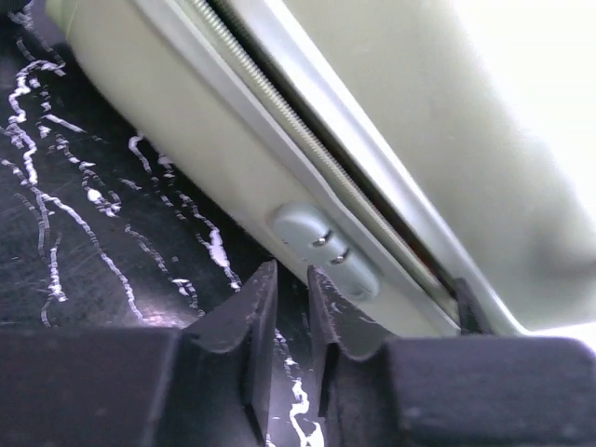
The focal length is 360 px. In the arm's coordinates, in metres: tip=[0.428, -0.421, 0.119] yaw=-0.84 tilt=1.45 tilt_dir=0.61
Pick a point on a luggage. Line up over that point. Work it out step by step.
Luggage: at (400, 146)
Where the gripper would land: (169, 321)
Error right in the picture ~ 0.028 m
Error up in the picture ~ 0.063 m
Picture right, in the arm's axes = (cos(yaw), sin(yaw)) = (cos(-0.84), sin(-0.84)) = (0.667, -0.745)
Picture up, in the arm's axes = (-sin(yaw), cos(yaw)) = (0.745, 0.667)
Move = error right * picture right + error up * picture up = 0.028 * (0.667, -0.745) + 0.063 * (0.745, 0.667) = (0.066, 0.021) m
Target = tip + move = (0.428, -0.421) + (0.066, 0.021) = (0.494, -0.400) m
Distance to move = sqrt(0.066**2 + 0.021**2) = 0.069 m
Lined up before the move (within 0.02 m)? 0.069 >= 0.02, so no
